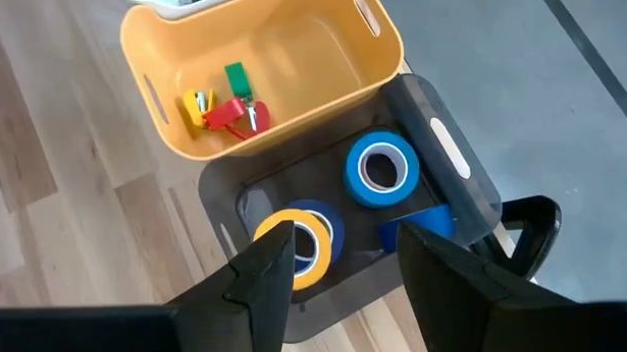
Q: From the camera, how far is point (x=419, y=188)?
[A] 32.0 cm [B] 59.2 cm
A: A
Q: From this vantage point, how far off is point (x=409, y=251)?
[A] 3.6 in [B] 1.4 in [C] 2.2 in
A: A
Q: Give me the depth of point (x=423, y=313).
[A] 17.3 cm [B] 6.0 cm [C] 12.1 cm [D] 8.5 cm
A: D
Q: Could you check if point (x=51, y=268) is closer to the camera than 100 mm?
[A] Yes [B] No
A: B
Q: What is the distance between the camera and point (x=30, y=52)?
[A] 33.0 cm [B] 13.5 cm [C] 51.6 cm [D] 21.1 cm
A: A
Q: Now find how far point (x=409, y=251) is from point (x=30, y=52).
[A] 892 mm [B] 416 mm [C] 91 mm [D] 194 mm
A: B
